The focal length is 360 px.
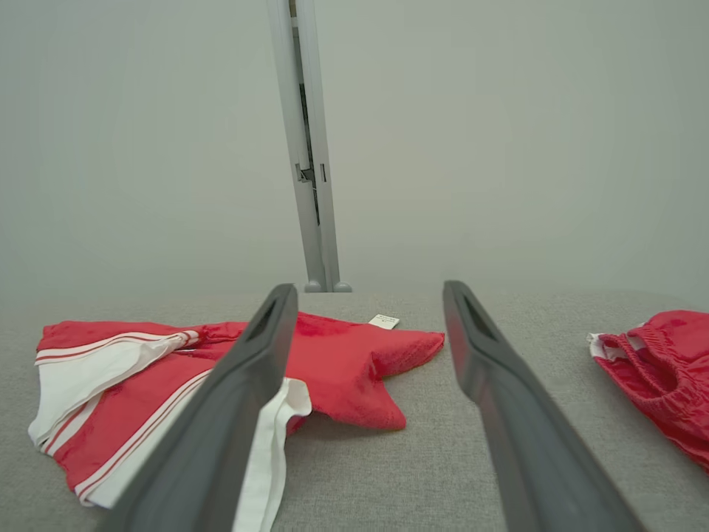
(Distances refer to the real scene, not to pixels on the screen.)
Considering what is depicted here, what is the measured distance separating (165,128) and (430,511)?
2.629 ft

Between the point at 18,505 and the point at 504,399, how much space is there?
339mm

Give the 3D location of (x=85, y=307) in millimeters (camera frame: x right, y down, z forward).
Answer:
(-387, 60, 517)

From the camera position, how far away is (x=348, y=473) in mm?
245

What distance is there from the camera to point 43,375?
34.6 centimetres

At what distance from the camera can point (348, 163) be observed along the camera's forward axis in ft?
2.36

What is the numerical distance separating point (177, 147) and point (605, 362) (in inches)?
31.57

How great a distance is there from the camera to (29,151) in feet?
2.56

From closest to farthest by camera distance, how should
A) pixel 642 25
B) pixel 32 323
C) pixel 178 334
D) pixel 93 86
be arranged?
pixel 178 334, pixel 32 323, pixel 642 25, pixel 93 86

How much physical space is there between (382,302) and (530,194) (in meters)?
0.43

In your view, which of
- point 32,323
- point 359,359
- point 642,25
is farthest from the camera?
point 642,25

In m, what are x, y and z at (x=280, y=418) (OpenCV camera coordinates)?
(-0.045, 0.093, 0.221)

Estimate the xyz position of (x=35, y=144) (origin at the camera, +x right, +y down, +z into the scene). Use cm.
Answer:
(-69.7, -26.6, 77.2)

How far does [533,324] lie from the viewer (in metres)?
0.40

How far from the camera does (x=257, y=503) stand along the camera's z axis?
22.0 cm

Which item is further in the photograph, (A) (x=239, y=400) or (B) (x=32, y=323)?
(B) (x=32, y=323)

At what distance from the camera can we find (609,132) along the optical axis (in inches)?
25.80

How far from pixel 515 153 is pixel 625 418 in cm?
53.8

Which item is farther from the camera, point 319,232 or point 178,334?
point 319,232

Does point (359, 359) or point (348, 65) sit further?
point (348, 65)

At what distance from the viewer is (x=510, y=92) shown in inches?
25.38

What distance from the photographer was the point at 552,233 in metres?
0.73

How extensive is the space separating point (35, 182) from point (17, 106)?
16.2 centimetres
